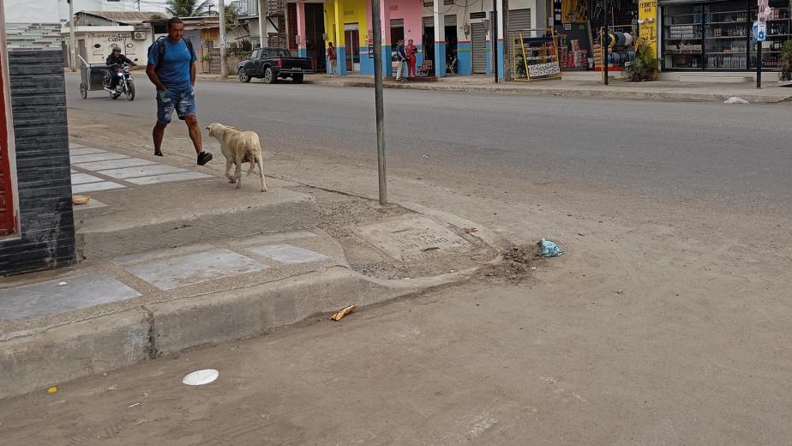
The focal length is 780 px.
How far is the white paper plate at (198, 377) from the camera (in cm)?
387.3
